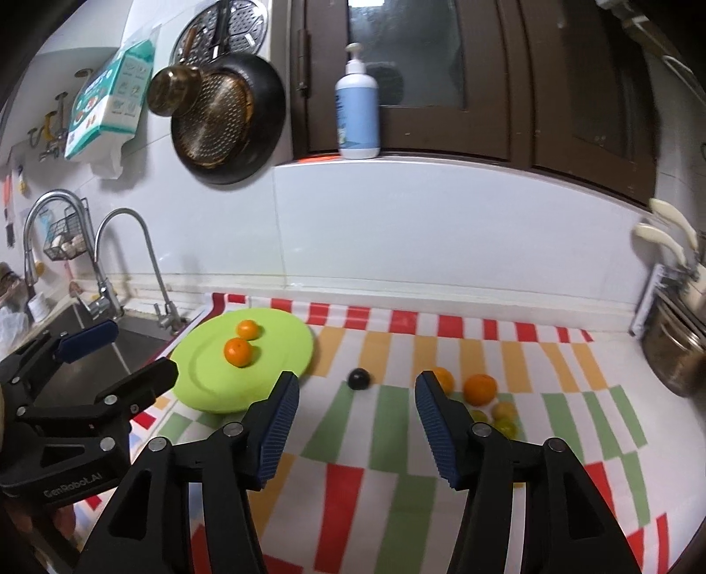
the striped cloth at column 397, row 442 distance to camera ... 9.8 in.
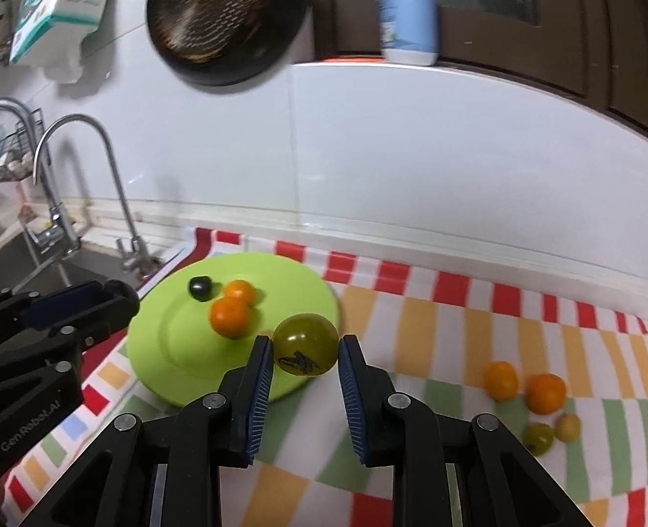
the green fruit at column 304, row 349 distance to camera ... 4.6 in.
